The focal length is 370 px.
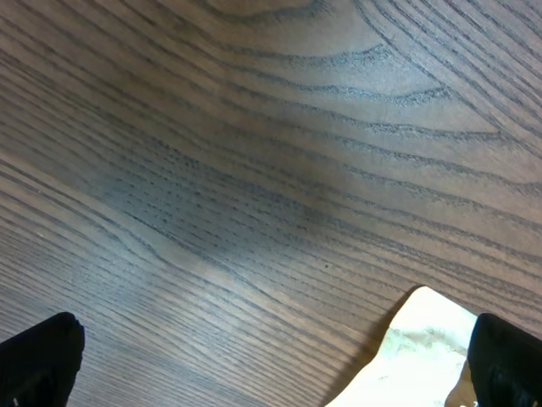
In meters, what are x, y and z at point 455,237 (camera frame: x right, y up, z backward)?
(0.091, -0.017, -0.179)

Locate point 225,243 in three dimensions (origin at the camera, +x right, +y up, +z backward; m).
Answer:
(-0.022, -0.020, -0.181)

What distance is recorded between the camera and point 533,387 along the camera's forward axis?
0.225 feet

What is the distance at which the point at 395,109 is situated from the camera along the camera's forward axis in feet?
0.513

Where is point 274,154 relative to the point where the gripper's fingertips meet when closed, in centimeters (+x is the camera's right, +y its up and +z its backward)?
(0.3, 5.6, -6.9)

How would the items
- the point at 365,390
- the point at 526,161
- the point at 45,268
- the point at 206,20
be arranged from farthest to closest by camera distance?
the point at 365,390 > the point at 45,268 > the point at 526,161 > the point at 206,20

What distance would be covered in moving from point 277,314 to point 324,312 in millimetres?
25

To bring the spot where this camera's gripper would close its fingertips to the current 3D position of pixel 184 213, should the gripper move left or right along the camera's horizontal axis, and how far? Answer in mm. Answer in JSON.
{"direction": "left", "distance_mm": 40}

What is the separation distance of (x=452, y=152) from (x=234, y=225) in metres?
0.105

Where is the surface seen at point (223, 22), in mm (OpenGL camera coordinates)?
(-19, 71, -144)

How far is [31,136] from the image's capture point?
0.161 m

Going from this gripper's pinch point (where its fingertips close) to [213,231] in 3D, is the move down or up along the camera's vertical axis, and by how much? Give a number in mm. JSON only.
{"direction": "up", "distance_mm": 21}

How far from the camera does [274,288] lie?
19.1 cm

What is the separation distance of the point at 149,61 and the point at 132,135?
0.032m

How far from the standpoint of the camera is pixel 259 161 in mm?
165

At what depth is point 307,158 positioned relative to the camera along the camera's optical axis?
16.5 cm

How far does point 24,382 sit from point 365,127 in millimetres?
143

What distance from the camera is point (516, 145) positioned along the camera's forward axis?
162 mm

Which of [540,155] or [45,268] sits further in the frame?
[45,268]

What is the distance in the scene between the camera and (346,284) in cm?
18.9

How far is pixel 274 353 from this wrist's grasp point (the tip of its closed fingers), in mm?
122

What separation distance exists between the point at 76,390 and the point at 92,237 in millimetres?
108

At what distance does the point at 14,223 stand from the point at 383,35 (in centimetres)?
18.9

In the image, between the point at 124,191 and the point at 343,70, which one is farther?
the point at 124,191

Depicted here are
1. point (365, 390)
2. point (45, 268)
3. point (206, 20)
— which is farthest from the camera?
point (365, 390)

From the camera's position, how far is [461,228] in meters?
0.177

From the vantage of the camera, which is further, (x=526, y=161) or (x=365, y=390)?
(x=365, y=390)
